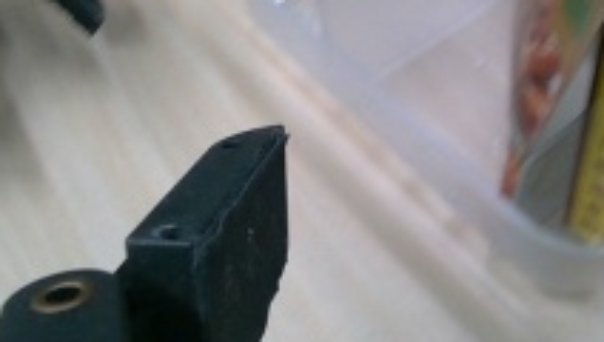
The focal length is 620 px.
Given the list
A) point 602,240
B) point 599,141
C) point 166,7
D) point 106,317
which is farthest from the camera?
point 166,7

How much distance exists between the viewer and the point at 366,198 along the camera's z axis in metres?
0.253

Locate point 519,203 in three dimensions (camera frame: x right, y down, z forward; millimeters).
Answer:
(72, 11, 197)

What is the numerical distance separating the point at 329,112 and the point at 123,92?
3.95 inches

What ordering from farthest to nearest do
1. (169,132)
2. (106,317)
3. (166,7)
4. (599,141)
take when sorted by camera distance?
(166,7) > (169,132) > (599,141) > (106,317)

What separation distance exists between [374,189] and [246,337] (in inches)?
6.91

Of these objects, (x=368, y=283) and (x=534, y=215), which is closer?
(x=534, y=215)

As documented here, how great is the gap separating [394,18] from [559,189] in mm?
108

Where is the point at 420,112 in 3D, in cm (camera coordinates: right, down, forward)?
(5.3, -2.6, 27.0)

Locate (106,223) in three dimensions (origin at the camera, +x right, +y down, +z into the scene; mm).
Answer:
(-76, 20, 269)

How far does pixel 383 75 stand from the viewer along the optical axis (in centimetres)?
28.4

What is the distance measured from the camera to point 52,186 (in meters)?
0.285

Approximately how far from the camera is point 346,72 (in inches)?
9.41

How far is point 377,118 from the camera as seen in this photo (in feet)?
0.795

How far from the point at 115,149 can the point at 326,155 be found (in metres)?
0.094

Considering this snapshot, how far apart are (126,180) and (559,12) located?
0.631 ft

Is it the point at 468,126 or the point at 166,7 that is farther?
the point at 166,7

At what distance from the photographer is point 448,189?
8.67 inches

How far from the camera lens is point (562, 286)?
201mm

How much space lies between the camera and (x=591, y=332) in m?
0.206

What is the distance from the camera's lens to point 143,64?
0.319m

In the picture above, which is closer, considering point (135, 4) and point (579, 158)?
point (579, 158)
